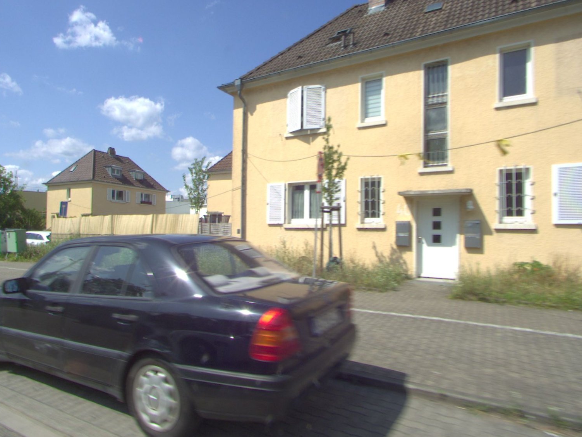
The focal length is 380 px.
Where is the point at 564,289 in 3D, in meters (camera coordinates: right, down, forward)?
(5.33, 1.33, 7.89)

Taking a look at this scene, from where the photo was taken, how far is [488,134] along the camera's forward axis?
9.97m

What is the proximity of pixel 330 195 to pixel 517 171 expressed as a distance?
4566 mm

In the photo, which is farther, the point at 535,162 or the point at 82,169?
the point at 82,169

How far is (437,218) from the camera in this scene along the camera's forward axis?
35.0 feet

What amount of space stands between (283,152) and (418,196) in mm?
4563

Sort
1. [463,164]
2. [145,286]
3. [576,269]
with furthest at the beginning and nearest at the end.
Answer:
[463,164]
[576,269]
[145,286]

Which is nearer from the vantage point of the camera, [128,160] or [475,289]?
[475,289]

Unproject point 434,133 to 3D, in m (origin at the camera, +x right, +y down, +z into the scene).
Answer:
(3.88, -2.21, 10.73)

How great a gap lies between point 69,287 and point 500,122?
33.0 ft

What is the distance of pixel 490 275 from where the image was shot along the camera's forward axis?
8.57 m

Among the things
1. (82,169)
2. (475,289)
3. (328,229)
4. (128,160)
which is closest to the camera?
(475,289)

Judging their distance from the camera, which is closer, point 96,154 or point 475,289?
point 475,289

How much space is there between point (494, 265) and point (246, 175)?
7954 millimetres

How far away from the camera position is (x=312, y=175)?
12.2 m

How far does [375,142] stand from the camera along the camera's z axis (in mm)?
11267

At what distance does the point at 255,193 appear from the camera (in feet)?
43.4

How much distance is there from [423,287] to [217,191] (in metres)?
25.5

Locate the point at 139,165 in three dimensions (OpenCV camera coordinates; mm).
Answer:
(-19897, -6617, 48352)

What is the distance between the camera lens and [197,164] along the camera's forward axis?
2044 cm

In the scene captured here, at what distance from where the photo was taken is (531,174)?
960 cm

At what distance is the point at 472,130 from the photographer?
10150mm

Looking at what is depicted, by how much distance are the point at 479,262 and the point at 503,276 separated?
1.76 meters
